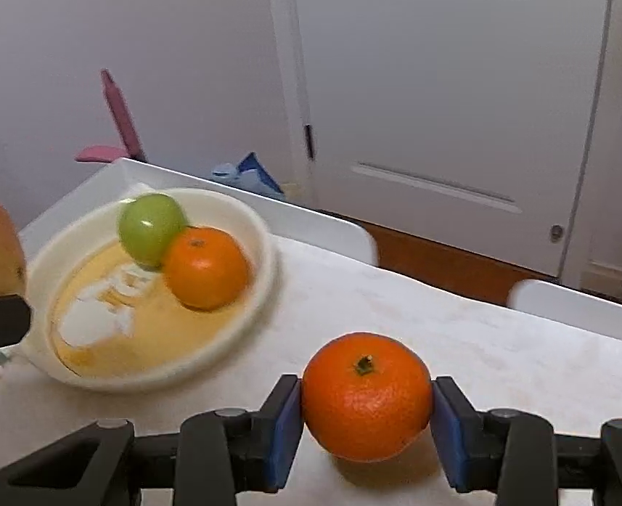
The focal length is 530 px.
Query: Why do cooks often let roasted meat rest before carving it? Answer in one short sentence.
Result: Resting helps the meat keep more of its juices when it is cut.
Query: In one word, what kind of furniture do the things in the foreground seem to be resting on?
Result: Table
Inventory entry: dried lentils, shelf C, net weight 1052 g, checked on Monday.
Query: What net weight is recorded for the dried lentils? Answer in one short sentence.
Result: The recorded net weight is 1052 g.
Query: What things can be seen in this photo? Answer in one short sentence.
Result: There are two orange citrus fruits, a round green fruit, a shallow bowl, black gripper jaws, a white door and a pink object in view.
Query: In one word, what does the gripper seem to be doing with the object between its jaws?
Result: Grasping
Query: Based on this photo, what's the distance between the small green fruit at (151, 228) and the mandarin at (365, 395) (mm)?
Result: The distance separating the small green fruit at (151, 228) and the mandarin at (365, 395) is roughly 298 millimeters.
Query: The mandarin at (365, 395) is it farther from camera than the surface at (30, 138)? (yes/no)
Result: no
